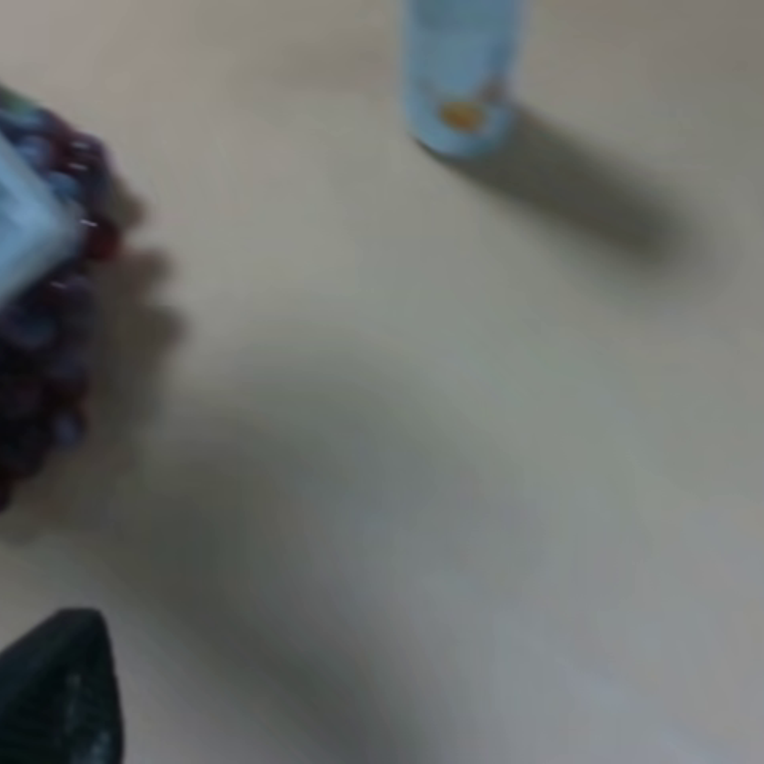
how far the grapes near [21, 384] from gripper fingers
Report lengths in mm. Reply in plain English.
=> approx 272 mm
how far the tube near [462, 74] from gripper fingers
Report lengths in mm. Reply in plain English.
=> About 321 mm.
